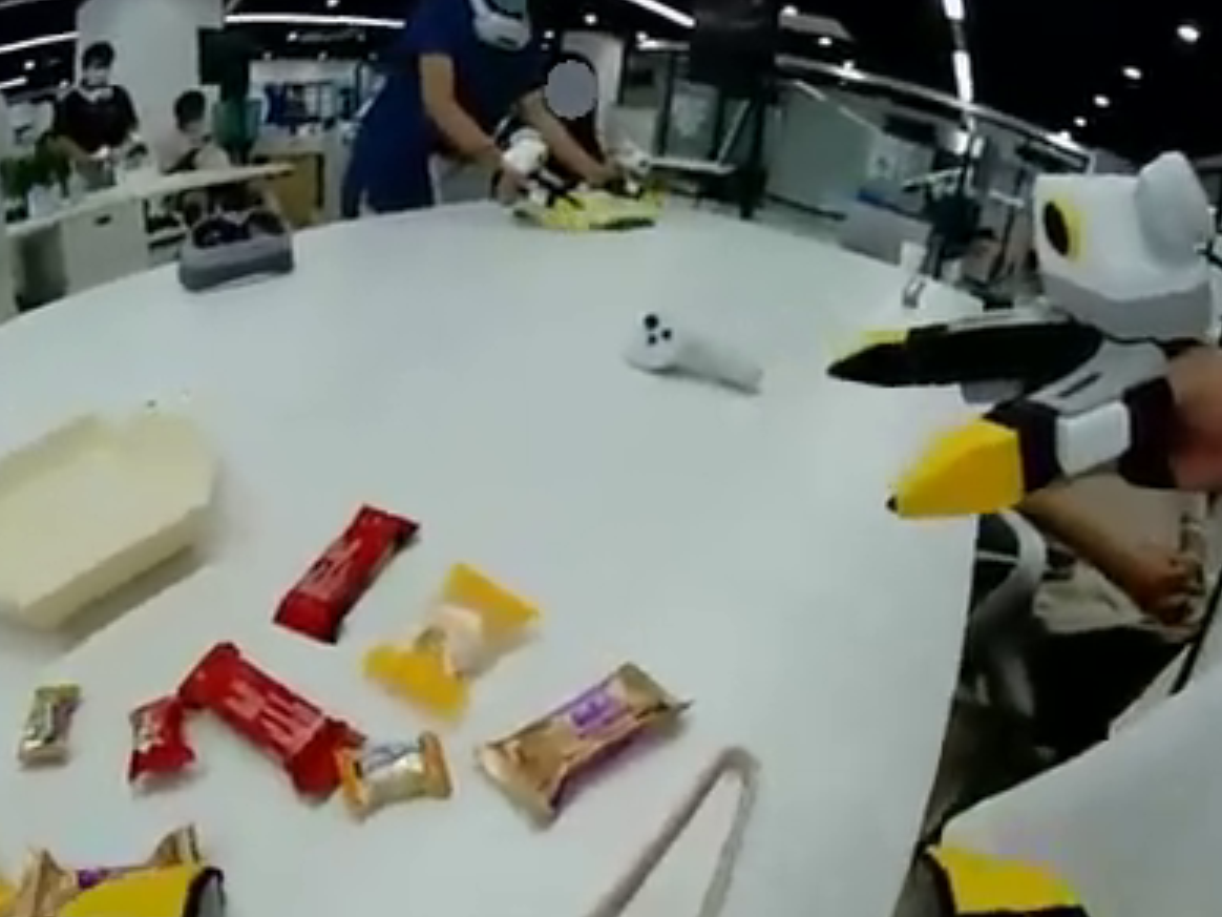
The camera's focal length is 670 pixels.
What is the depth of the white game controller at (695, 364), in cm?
63.0
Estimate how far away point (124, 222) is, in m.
2.044
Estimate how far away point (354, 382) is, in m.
0.532
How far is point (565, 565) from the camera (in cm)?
36.0
